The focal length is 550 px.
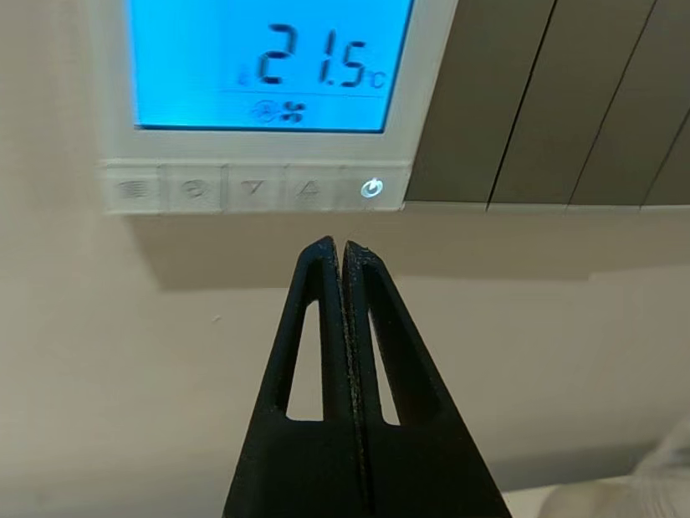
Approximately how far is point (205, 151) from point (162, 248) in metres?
0.049

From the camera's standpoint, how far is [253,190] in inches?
5.83

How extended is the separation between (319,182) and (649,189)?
0.112 metres

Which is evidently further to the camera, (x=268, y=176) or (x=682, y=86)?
(x=682, y=86)

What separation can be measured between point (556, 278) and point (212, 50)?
16.7cm

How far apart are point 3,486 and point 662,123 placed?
0.962ft

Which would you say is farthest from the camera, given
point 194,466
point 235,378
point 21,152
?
point 194,466

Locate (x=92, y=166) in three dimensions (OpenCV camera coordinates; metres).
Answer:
(-0.073, -0.026, 0.151)

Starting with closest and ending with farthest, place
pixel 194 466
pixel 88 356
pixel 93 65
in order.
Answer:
pixel 93 65 < pixel 88 356 < pixel 194 466

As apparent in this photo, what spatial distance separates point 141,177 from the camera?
0.451 feet

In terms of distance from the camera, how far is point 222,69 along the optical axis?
127 mm

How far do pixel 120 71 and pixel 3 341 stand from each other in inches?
4.55

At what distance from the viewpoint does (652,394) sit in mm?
307

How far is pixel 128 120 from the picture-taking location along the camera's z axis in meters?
0.128

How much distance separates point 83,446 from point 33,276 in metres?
0.095

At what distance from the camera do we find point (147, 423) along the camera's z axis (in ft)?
0.736

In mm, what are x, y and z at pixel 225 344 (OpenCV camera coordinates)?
(-47, 33, 207)

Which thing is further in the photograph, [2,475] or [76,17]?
[2,475]

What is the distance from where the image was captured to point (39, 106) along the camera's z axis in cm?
13.7

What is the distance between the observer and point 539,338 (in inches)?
9.93

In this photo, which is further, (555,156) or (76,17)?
(555,156)

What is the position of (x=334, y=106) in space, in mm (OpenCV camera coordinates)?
(-3, -39, 141)

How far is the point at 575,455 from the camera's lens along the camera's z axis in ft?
1.082
